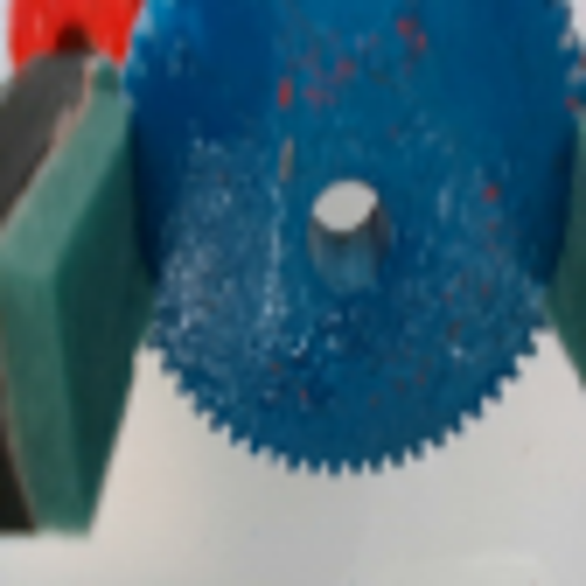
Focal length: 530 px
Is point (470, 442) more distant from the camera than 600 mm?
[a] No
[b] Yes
[a]

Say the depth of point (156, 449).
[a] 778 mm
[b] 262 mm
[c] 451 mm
[b]

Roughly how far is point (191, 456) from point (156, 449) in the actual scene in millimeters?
19 mm.

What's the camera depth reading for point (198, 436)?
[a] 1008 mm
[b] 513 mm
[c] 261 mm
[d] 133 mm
[c]

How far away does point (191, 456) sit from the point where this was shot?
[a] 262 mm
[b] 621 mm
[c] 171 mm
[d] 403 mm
[a]

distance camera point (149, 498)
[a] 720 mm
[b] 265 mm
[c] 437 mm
[b]

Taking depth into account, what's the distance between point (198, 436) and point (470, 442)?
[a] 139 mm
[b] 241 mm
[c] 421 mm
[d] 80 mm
[a]

